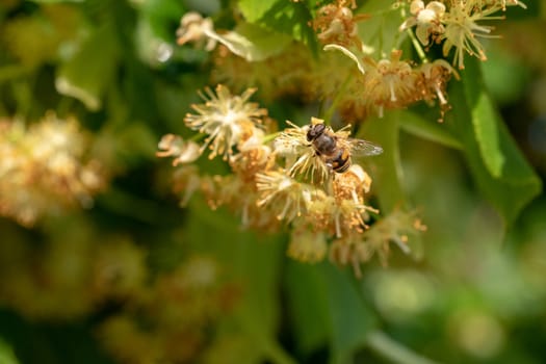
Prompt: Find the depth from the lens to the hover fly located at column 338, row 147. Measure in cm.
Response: The depth is 28.2 centimetres.

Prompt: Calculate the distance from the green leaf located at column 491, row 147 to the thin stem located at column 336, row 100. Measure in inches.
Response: Just about 1.7 inches.

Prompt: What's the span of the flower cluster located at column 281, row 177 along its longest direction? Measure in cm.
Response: close to 5.4 centimetres

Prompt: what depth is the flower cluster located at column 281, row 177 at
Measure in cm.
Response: The depth is 29.0 centimetres.

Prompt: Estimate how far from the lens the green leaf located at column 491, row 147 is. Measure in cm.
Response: 30.7 centimetres, roughly.

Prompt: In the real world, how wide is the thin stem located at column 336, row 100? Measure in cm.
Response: 0.1 centimetres, roughly.

